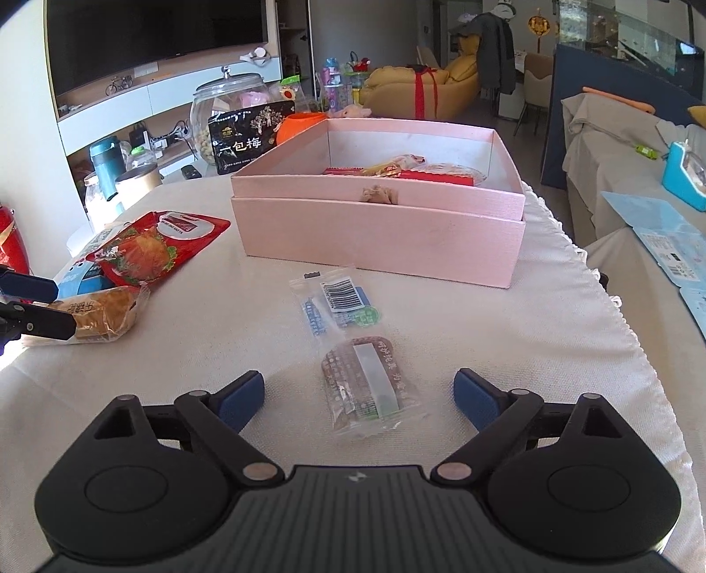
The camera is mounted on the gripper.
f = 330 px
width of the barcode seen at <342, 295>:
2.0cm
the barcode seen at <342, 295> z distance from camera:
20.5cm
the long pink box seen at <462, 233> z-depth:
18.6cm
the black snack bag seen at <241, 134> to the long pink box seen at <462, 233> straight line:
76.4cm
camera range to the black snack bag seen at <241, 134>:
73.8cm
